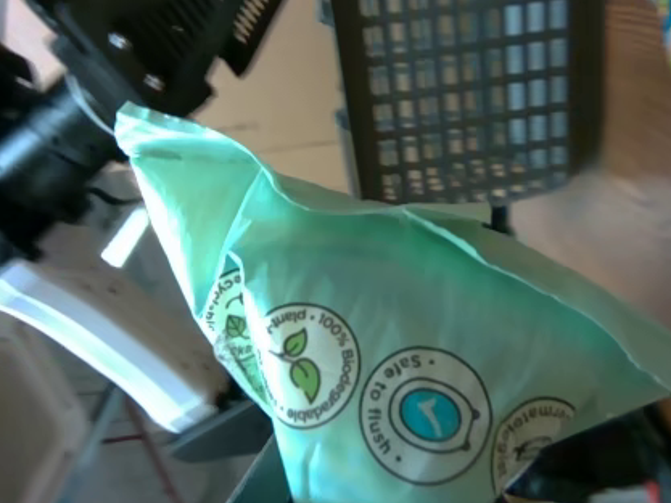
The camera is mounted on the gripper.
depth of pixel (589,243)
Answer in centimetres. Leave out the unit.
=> 62.6
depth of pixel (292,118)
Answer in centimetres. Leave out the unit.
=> 81.2
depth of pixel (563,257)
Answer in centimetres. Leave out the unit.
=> 72.5
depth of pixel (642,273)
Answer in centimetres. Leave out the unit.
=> 50.3
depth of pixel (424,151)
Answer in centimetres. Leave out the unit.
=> 53.4
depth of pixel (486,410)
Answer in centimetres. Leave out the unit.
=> 7.6
